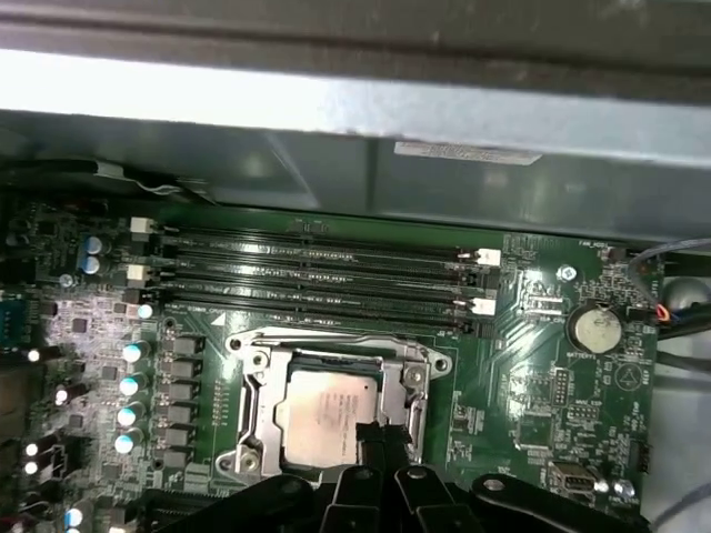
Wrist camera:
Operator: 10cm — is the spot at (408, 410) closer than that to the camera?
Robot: No
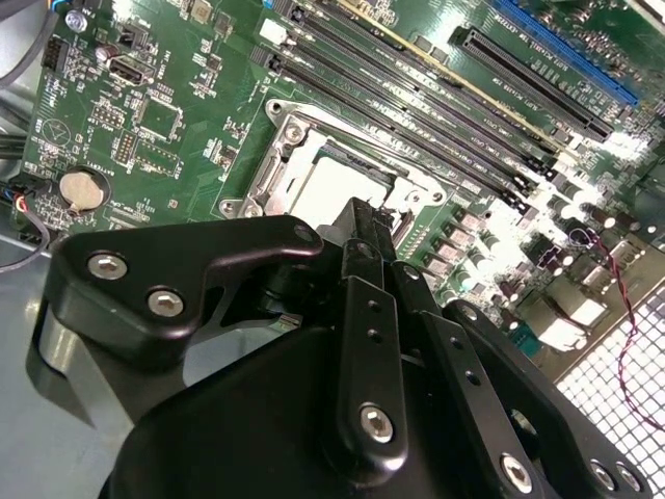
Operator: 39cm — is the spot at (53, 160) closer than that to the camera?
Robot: Yes
